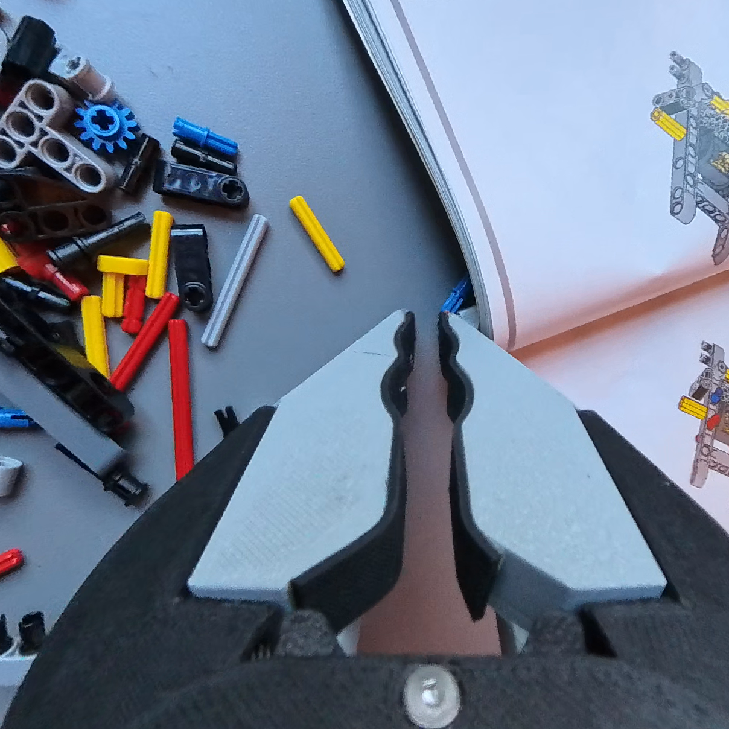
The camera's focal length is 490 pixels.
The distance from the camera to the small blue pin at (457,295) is 0.150 m.
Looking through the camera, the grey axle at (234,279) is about 0.141 m away.
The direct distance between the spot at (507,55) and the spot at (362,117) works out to 0.045 m.
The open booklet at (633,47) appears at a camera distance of 0.137 m.
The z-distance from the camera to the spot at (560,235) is 0.128 m.
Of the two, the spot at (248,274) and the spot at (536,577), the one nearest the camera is the spot at (536,577).
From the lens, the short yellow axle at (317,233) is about 0.143 m away.
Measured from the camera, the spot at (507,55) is 0.133 m away.
